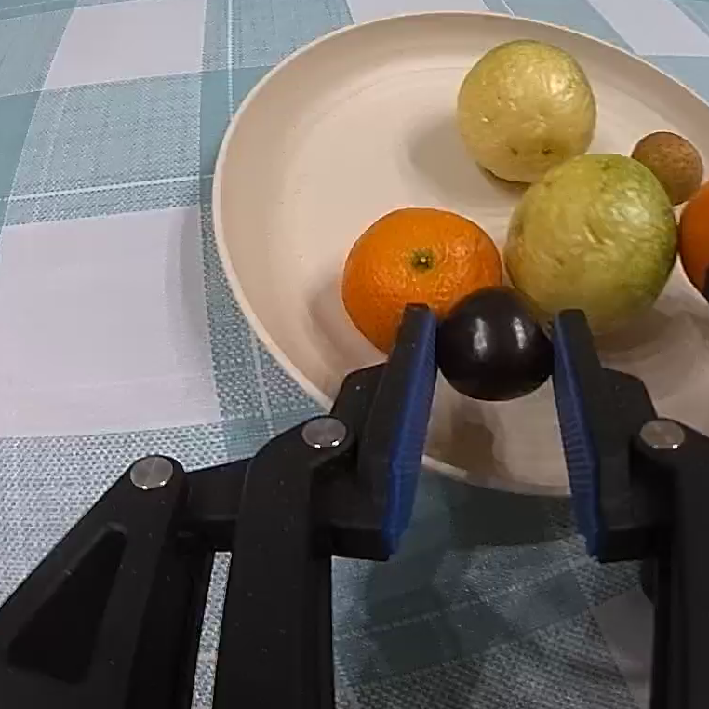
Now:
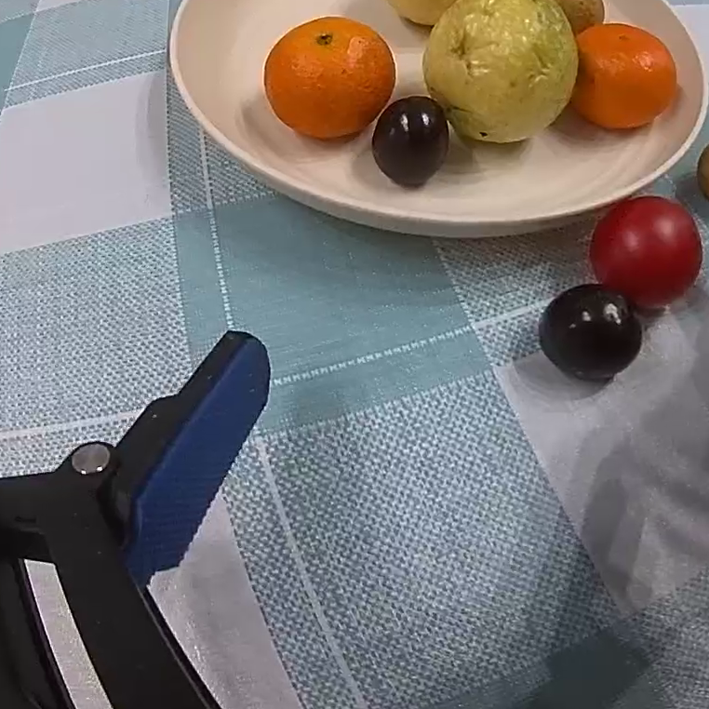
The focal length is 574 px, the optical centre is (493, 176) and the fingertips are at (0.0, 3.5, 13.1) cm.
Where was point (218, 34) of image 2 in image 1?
[266, 176]
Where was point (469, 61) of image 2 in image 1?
[571, 259]
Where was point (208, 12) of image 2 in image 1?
[256, 145]
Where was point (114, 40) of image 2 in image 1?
[135, 151]
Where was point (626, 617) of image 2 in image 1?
out of view
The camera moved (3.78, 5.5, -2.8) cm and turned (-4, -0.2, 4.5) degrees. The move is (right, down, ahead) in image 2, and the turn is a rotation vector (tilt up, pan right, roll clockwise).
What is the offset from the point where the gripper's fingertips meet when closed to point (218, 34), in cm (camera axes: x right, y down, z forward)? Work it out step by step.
Match in image 1: (266, 176)
Lens distortion: too large to triangulate
Depth ≈ 22.4 cm
Right of the camera ≈ -12.0 cm
Down from the camera ≈ -6.2 cm
From the fingertips = (right, down, depth) − fingertips = (-12.0, -6.2, 22.4) − (0.0, 3.5, 13.1) = (-12.0, -9.7, 9.3) cm
Would closing now pinch that exact spot? no
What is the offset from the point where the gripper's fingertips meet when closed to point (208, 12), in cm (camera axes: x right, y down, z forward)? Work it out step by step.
Match in image 1: (256, 145)
Lens distortion: too large to triangulate
Depth ≈ 22.1 cm
Right of the camera ≈ -12.4 cm
Down from the camera ≈ -7.1 cm
From the fingertips = (right, down, depth) − fingertips = (-12.4, -7.1, 22.1) − (0.0, 3.5, 13.1) = (-12.4, -10.6, 9.0) cm
Would closing now pinch that exact spot? no
